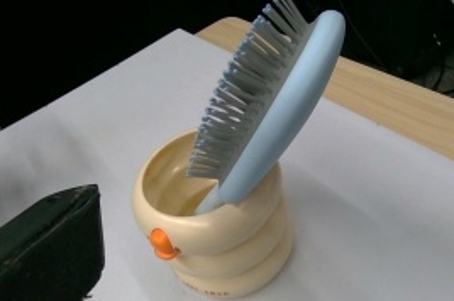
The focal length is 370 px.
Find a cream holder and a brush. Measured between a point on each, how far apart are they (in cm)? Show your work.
Cream holder: pixel (224, 247), depth ≈ 22.4 cm
Brush: pixel (268, 88), depth ≈ 15.4 cm
Gap in the image plane ≈ 8.5 cm
Depth gap = 22.4 − 15.4 = 7.0 cm
Distance = √(gap in the image plane² + depth gap²) = √(8.5² + 7.0²) = 11.0 cm
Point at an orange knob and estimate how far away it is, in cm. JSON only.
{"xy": [166, 252], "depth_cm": 22.4}
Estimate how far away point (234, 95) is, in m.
0.169
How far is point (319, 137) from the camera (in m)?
0.377
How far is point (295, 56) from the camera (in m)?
0.143
